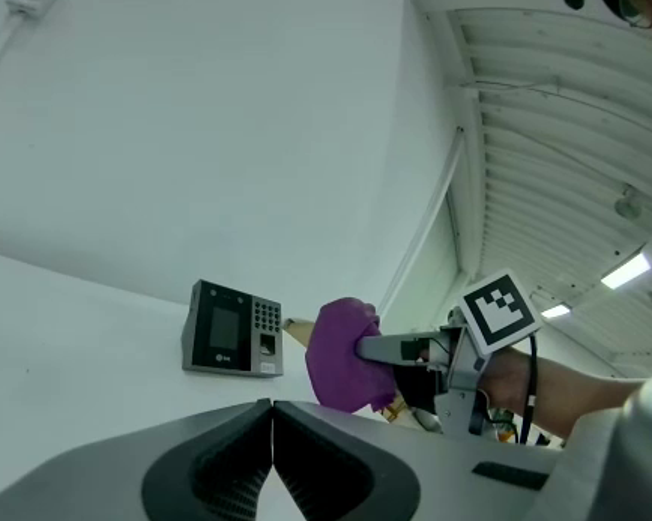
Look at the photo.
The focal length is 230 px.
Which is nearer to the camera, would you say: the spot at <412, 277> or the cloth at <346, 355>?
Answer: the cloth at <346, 355>
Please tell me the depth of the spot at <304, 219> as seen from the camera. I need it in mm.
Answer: about 799mm
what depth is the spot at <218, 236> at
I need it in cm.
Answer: about 57.0cm
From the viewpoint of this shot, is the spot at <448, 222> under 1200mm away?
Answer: no
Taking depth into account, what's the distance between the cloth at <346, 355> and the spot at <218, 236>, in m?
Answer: about 0.474m
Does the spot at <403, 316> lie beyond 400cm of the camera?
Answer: no
